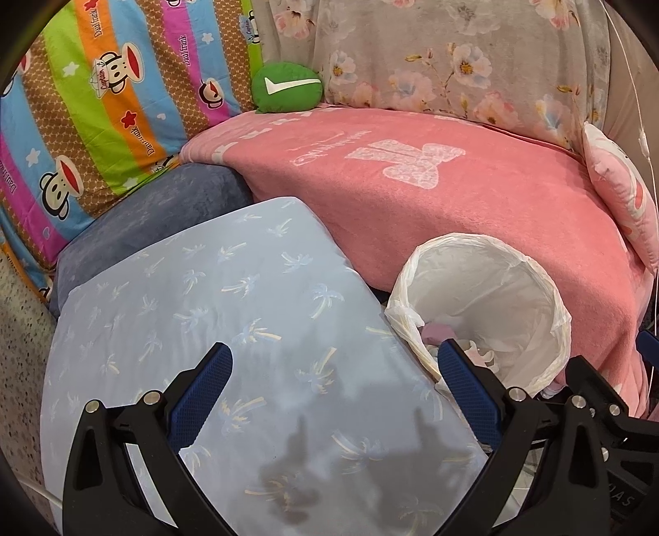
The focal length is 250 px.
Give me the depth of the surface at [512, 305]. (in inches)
13.5
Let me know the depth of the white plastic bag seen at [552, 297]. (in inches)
10.0
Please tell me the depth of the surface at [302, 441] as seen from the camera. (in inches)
7.5
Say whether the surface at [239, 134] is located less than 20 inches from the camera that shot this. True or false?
false
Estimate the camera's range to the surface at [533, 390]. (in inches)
6.8
